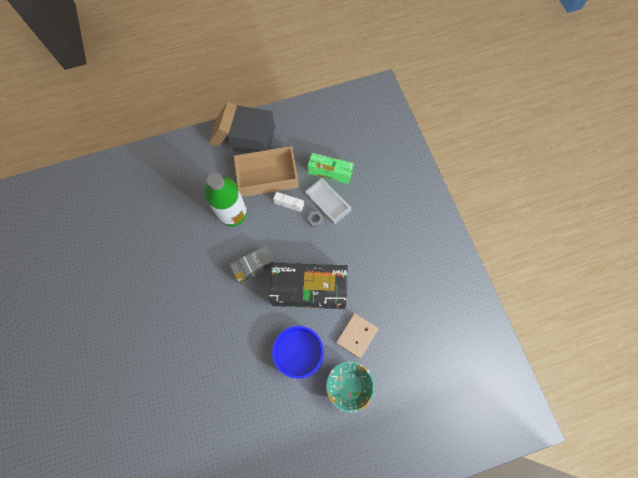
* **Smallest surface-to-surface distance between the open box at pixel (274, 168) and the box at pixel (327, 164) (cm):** 3
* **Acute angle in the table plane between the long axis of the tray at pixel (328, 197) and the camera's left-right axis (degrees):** 49
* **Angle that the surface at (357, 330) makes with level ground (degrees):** 1
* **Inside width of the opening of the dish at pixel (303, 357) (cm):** 9
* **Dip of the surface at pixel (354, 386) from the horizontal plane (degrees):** 1
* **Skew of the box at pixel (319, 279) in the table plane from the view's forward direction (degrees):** 85
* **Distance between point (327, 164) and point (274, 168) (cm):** 13
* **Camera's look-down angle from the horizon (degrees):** 71
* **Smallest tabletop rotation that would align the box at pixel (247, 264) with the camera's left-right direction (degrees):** 28
